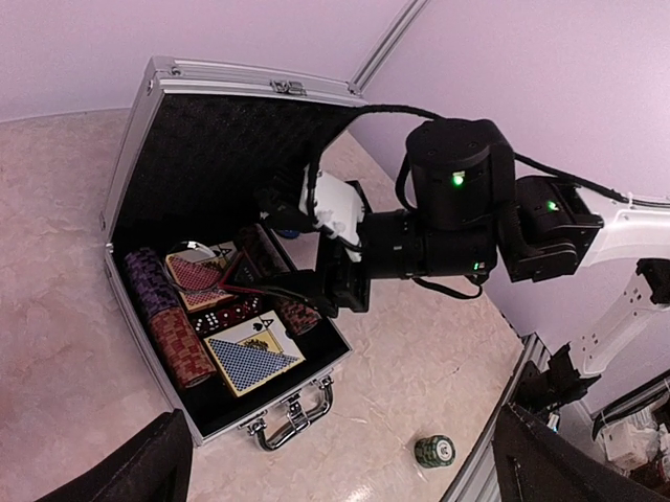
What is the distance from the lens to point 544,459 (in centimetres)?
6.4

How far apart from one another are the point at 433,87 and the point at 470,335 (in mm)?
545

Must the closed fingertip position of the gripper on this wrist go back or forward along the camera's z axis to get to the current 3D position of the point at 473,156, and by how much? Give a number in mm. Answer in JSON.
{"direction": "forward", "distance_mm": 112}

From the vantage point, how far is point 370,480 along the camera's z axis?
13.67 inches

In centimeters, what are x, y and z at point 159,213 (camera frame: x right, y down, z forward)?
(-16.7, -3.6, 32.2)

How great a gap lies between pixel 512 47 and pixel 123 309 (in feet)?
2.670

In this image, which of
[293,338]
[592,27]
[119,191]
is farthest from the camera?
[592,27]

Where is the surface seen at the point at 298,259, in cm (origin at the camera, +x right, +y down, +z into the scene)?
(-5.1, 1.1, 50.6)

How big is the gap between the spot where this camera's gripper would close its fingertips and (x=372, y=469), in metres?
0.328

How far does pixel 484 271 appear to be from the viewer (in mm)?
273

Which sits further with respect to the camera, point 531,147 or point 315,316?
point 531,147

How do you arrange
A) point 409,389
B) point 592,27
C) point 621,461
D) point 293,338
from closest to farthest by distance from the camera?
1. point 293,338
2. point 409,389
3. point 592,27
4. point 621,461

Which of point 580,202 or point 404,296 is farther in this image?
point 404,296

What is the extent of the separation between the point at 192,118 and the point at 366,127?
71.3 centimetres

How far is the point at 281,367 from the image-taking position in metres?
0.354

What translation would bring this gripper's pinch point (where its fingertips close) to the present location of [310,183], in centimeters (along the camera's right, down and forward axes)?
(-1.8, -9.5, 14.5)

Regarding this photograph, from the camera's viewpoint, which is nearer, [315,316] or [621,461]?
[315,316]

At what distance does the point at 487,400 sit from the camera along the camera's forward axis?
530 millimetres

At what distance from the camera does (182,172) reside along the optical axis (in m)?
0.284

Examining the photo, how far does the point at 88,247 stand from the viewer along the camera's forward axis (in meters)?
0.335

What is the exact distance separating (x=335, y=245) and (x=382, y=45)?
71.5 centimetres

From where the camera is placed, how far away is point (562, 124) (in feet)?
2.027

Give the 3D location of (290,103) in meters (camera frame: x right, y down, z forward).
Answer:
(-0.035, -0.114, 0.267)

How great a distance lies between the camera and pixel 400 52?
0.792 metres

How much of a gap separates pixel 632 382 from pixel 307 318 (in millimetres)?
762

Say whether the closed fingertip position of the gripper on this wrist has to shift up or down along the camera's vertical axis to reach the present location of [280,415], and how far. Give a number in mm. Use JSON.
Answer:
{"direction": "down", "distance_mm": 113}

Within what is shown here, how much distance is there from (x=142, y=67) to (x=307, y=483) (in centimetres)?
59.4
